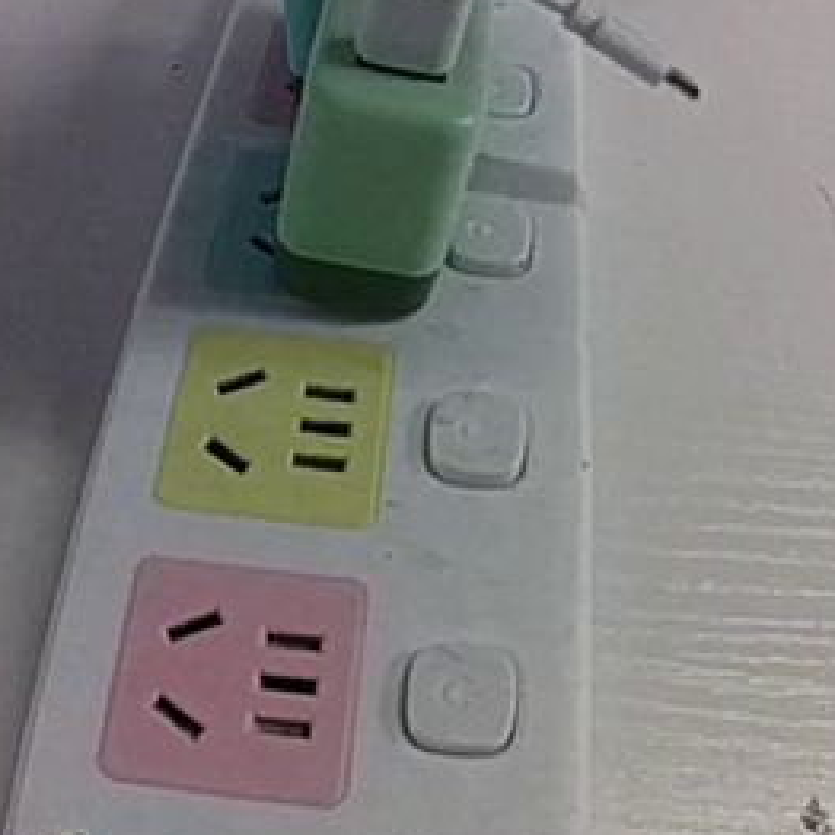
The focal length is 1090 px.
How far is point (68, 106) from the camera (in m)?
0.251
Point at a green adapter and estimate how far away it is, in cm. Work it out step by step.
Pixel: (380, 164)
Edge pixels: (296, 119), (474, 157)
Size in the image = sqrt((474 - 296)^2 + (157 - 119)^2) = 182 px
True size ≈ 2.5 cm
Depth = focal length * true size / size in the image = 1090 * 2.5 / 182 = 15.0 cm
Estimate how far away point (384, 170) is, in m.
0.152
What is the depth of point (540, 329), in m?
0.180
